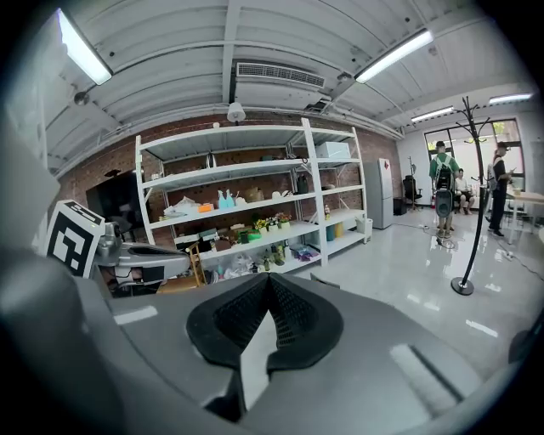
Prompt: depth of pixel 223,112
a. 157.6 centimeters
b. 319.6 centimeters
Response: a

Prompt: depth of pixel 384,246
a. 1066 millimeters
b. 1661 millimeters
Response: b

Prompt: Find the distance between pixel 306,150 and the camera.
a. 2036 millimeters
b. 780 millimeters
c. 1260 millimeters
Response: a

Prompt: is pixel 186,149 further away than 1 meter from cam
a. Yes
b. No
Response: a

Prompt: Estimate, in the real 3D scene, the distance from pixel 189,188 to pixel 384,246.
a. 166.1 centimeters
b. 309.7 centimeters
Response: b

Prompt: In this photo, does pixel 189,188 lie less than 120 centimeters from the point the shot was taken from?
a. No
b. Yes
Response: a

